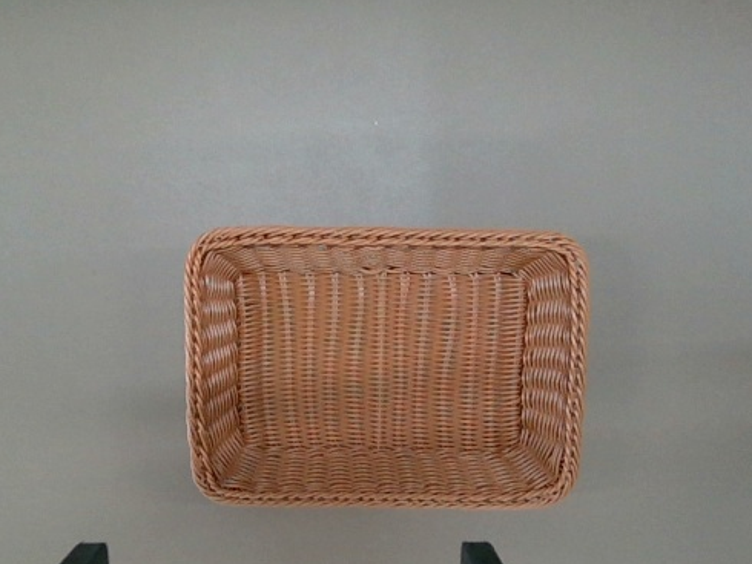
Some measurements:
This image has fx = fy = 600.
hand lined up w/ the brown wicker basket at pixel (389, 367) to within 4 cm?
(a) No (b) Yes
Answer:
a
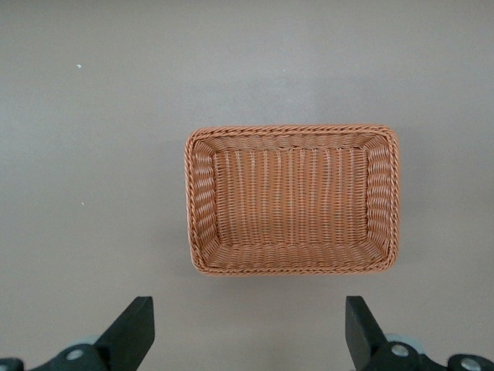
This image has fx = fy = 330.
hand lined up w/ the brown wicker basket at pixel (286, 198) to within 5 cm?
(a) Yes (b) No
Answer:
a
